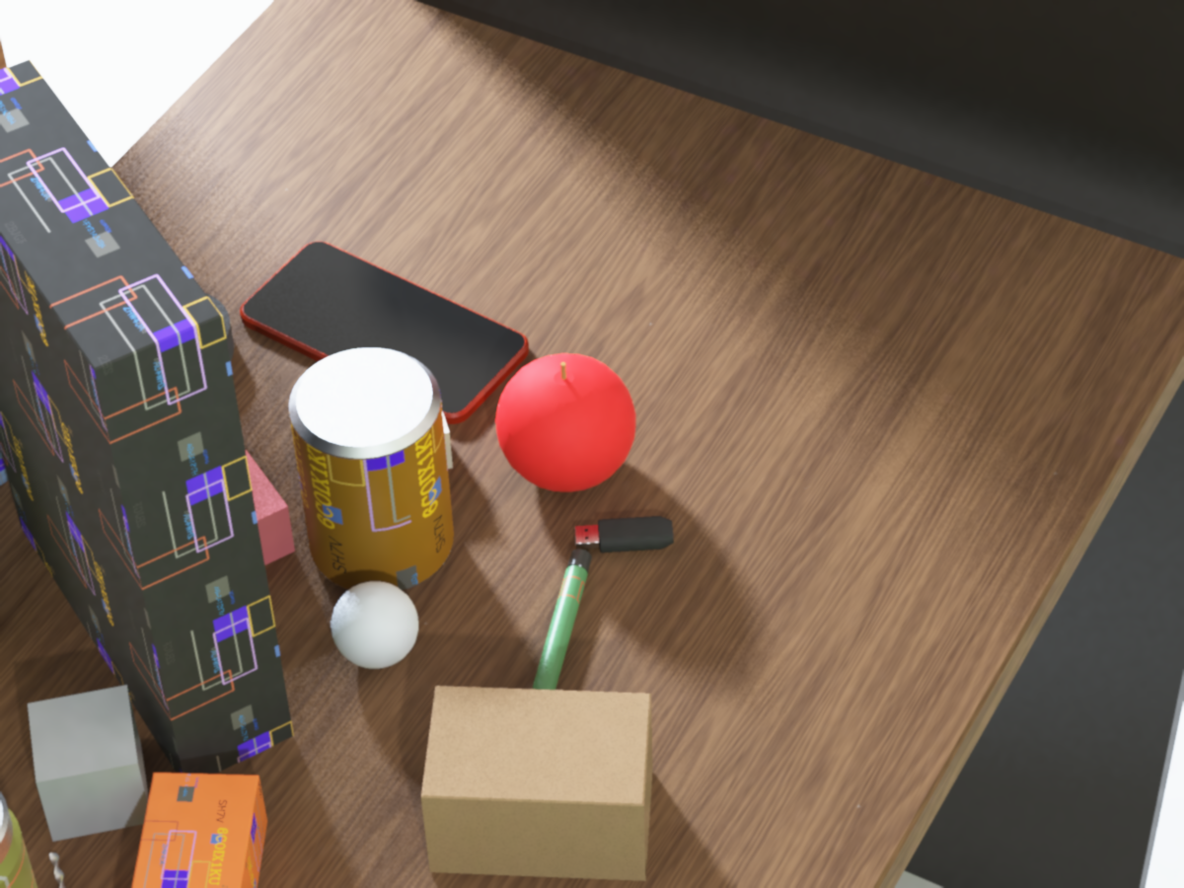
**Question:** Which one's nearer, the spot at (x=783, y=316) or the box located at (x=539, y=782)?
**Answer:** the box located at (x=539, y=782)

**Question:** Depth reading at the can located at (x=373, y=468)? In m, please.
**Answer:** around 1.38 m

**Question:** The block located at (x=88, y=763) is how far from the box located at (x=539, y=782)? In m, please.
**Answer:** around 0.21 m

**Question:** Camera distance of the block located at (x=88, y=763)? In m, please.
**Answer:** around 1.32 m

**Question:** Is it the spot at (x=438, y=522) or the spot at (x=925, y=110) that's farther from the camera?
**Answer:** the spot at (x=925, y=110)

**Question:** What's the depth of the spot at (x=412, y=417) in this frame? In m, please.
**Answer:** around 1.38 m

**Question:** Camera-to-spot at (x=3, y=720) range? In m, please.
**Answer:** around 1.40 m

